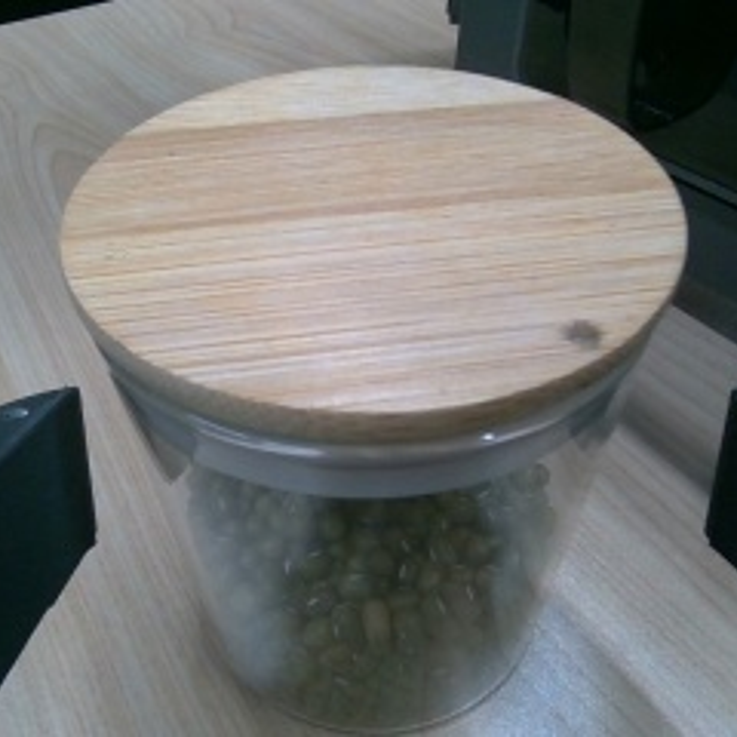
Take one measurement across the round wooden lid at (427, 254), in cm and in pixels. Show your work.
Actual span ~ 7.7 cm
Edges: (62, 254), (683, 254)
Span in the image = 683 - 62 = 621 px
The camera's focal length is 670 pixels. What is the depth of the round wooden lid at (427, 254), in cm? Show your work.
Distance = focal length * actual span / span in the image = 670 * 7.7 / 621 = 8.3 cm
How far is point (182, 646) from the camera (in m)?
0.150
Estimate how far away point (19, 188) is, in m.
0.287
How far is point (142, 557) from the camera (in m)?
0.166
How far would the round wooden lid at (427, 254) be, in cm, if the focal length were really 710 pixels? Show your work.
Distance = focal length * actual span / span in the image = 710 * 7.7 / 621 = 8.8 cm
